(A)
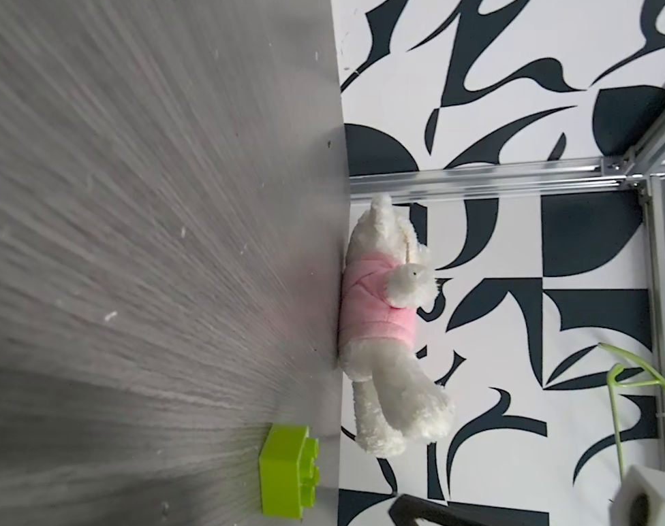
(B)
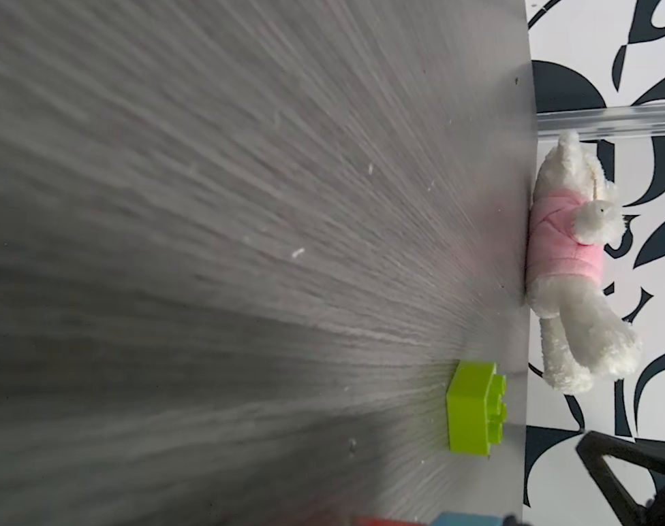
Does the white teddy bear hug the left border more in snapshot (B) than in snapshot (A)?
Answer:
no
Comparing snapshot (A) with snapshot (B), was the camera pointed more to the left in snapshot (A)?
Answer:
no
